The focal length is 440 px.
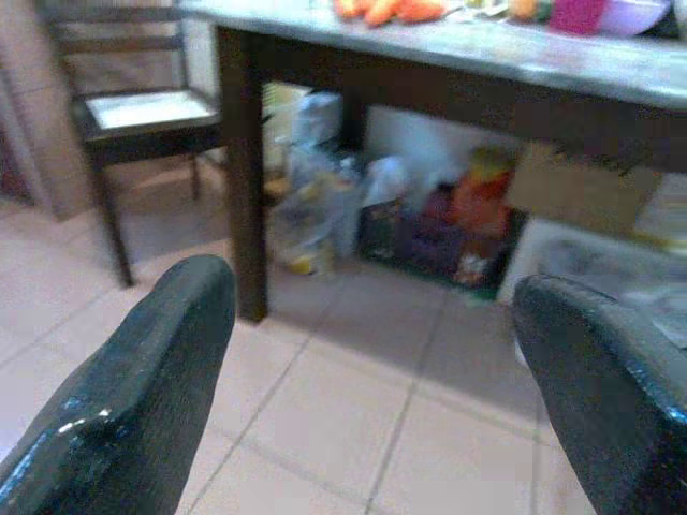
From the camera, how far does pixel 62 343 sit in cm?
98.4

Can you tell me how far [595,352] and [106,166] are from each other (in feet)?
3.51

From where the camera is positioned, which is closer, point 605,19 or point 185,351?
point 185,351

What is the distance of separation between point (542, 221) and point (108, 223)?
1036mm

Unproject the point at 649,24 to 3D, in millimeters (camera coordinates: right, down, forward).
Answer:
(608, -467, 871)

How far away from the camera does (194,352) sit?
0.08 meters

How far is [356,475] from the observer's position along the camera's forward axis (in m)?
0.83

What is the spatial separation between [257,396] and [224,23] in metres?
0.71

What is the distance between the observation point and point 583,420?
76mm

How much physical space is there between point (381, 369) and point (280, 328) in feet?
0.87

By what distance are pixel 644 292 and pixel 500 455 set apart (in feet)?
1.48

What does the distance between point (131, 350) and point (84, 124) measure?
110.5cm

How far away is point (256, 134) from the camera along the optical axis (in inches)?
32.65

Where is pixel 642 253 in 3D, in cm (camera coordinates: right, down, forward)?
(68.4, -0.9, 100.3)

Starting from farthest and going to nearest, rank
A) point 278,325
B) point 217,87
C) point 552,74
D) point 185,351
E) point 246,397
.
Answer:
point 278,325, point 246,397, point 217,87, point 552,74, point 185,351

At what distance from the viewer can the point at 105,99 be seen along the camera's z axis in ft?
3.63

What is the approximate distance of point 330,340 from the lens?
1.07 metres

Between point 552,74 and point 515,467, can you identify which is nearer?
point 552,74

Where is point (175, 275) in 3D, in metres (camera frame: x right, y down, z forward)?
(-0.033, 0.003, 0.084)

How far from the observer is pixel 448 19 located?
0.80m

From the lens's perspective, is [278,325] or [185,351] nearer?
[185,351]

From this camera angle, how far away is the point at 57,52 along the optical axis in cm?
108.4

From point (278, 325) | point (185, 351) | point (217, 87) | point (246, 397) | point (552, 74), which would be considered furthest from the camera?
point (278, 325)
